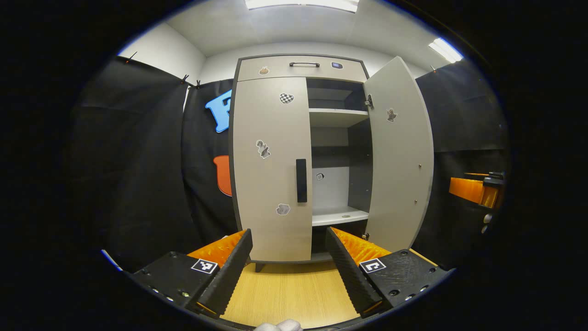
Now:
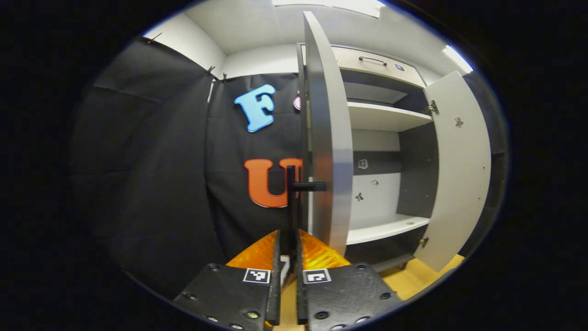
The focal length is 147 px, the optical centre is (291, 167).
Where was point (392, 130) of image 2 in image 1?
[342, 126]
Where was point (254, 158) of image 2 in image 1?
[220, 155]
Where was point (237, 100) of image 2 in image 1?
[207, 105]
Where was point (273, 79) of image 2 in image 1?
hidden
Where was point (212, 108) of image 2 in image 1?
[188, 113]
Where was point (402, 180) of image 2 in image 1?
[350, 174]
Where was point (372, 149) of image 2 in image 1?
[316, 145]
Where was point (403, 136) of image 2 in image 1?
[350, 131]
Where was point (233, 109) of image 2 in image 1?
[204, 113]
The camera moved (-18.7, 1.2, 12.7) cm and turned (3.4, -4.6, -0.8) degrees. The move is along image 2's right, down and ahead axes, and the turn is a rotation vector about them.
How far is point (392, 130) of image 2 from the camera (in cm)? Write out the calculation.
In image 1: (342, 126)
Lens distortion: too large to triangulate
Estimated depth ≈ 56.7 cm
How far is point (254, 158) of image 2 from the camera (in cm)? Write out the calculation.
In image 1: (220, 155)
Lens distortion: too large to triangulate
Estimated depth ≈ 80.4 cm
